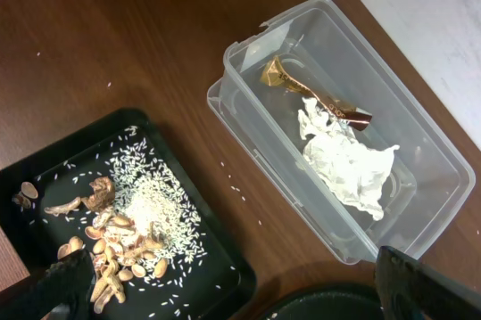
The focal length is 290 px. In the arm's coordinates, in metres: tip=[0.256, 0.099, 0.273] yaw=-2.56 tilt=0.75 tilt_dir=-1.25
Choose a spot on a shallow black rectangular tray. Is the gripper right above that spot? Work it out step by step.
Shallow black rectangular tray: at (37, 239)
Going straight down, the gripper lands at: (182, 246)
Gap right in the picture ≈ -0.162 m
Gap up in the picture ≈ 0.006 m
Picture right, in the arm's axes = (cos(yaw), sin(yaw)) = (cos(-2.56), sin(-2.56)) = (-0.836, -0.549)
Picture up, in the arm's axes = (-sin(yaw), cos(yaw)) = (0.549, -0.836)
Move = gap right × picture right + gap up × picture up = -0.162 × (-0.836, -0.549) + 0.006 × (0.549, -0.836) = (0.139, 0.084) m
New position = tip + move = (0.256, 0.099) + (0.139, 0.084) = (0.395, 0.183) m
Distance to move = √(0.139² + 0.084²) = 0.162 m
Lined up (within 0.02 m)? 0.162 ≥ 0.02, so no
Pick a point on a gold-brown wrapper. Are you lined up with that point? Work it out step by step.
Gold-brown wrapper: at (275, 77)
Going straight down, the gripper lands at: (182, 246)
Gap right in the picture ≈ 0.120 m
Gap up in the picture ≈ 0.239 m
Picture right, in the arm's axes = (cos(yaw), sin(yaw)) = (cos(-2.56), sin(-2.56)) = (-0.836, -0.549)
Picture up, in the arm's axes = (-sin(yaw), cos(yaw)) = (0.549, -0.836)
Move = gap right × picture right + gap up × picture up = 0.120 × (-0.836, -0.549) + 0.239 × (0.549, -0.836) = (0.031, -0.266) m
New position = tip + move = (0.256, 0.099) + (0.031, -0.266) = (0.287, -0.167) m
Distance to move = √(0.031² + (-0.266)²) = 0.268 m
Lined up (within 0.02 m)? 0.268 ≥ 0.02, so no
